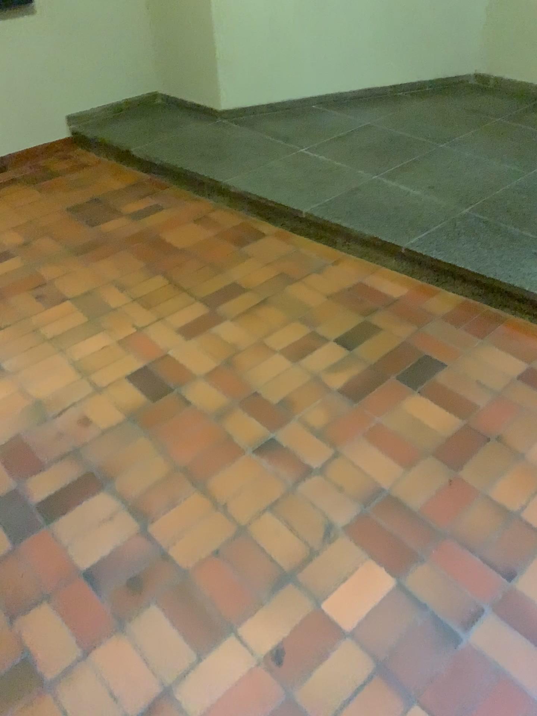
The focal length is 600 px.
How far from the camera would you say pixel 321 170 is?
3242 mm

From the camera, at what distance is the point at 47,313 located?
2.59 meters

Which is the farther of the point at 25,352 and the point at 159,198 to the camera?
the point at 159,198

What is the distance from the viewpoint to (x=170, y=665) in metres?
1.43

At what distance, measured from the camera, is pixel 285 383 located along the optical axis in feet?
7.17

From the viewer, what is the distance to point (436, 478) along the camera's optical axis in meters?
1.83

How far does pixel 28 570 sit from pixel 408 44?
12.8 ft

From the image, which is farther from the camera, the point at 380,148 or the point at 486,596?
the point at 380,148

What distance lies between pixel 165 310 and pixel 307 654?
1542mm

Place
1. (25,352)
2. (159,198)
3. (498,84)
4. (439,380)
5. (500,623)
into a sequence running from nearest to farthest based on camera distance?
(500,623)
(439,380)
(25,352)
(159,198)
(498,84)

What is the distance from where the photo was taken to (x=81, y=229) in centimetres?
316

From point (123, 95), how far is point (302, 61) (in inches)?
48.1

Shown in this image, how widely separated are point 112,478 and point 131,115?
2953 mm

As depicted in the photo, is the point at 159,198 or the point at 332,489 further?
the point at 159,198

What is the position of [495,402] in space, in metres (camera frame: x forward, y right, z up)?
(2.06, 0.79, -0.18)

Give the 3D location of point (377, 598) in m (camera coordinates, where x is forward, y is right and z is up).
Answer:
(1.55, 0.29, -0.65)

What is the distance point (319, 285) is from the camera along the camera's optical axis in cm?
266

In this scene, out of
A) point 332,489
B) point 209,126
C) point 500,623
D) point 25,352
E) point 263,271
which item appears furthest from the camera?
point 209,126

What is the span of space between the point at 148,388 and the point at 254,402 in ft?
1.32

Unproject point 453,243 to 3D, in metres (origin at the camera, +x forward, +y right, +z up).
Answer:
(2.61, 0.81, 0.47)

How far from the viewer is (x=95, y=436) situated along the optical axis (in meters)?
2.02

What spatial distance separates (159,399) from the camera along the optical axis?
2.14m

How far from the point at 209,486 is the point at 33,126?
9.57ft
